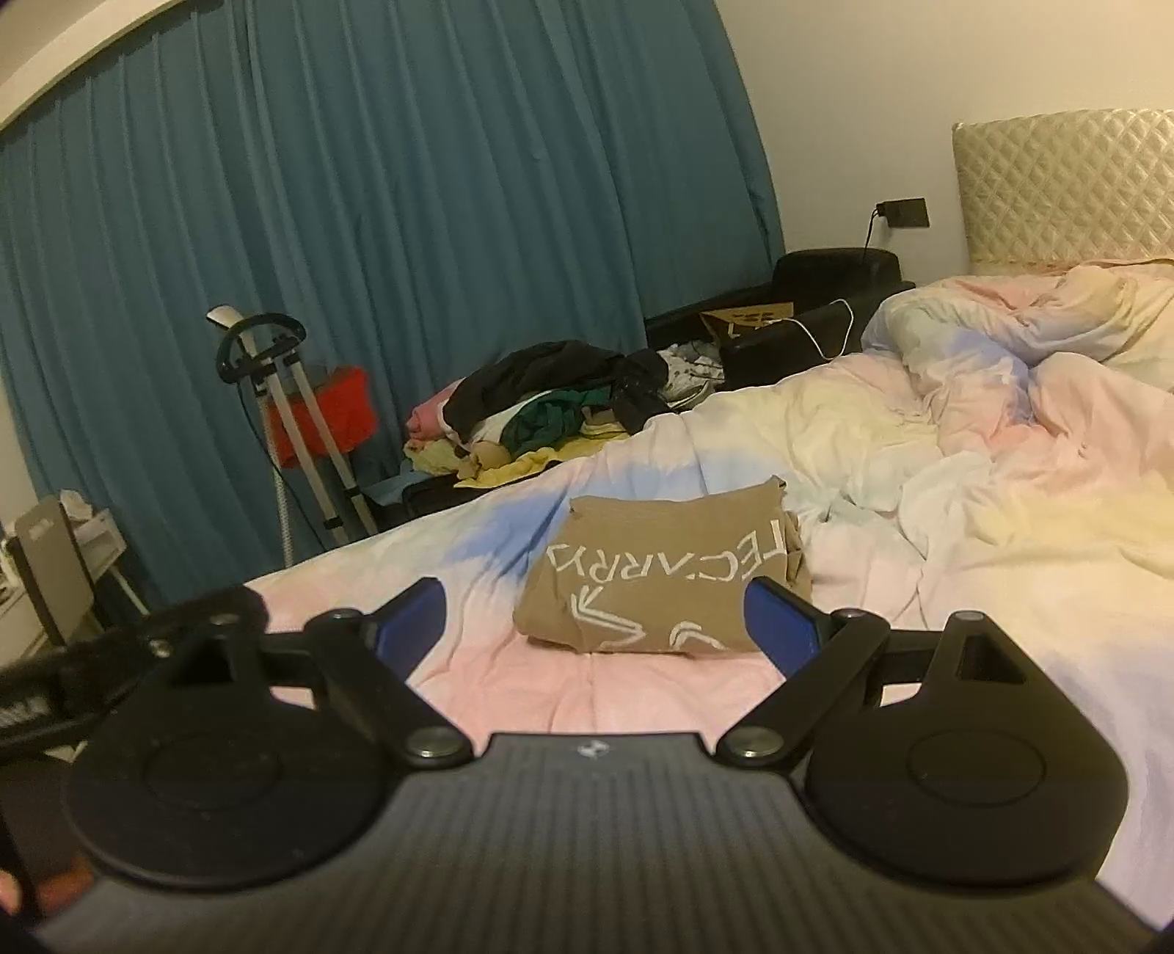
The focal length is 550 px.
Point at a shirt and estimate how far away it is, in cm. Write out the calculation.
Location: (660, 580)
Edge pixels: (522, 590), (804, 561)
Size in the image = √((804 - 522)² + (590 - 561)²) = 283 px
Actual size ≈ 26.5 cm
Distance from the camera = focal length · actual size / size in the image = 550 · 26.5 / 283 = 51.5 cm
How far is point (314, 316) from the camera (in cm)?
152.7
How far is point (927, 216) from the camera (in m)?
1.283
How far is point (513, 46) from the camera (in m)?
1.461
